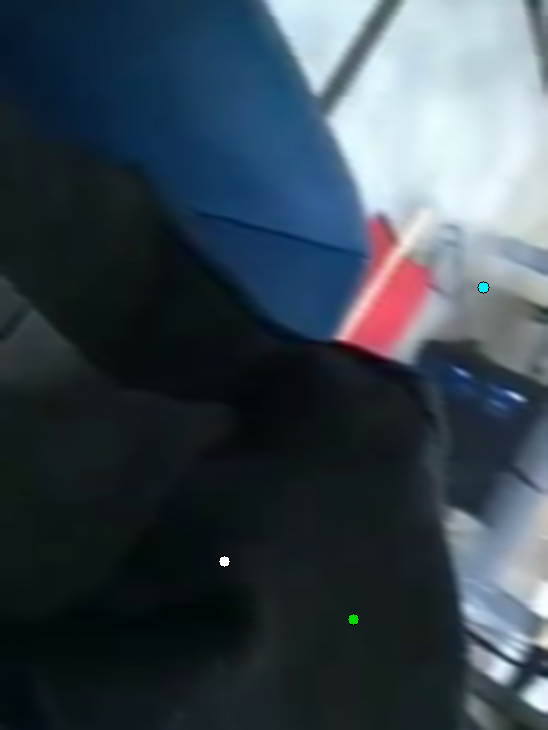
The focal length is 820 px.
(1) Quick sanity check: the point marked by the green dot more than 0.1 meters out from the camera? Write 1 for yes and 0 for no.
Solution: 0
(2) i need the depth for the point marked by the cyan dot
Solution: 2.941 meters.
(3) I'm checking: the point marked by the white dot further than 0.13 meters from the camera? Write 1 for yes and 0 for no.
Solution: 0
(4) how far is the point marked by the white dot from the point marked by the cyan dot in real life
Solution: 2.967 meters.
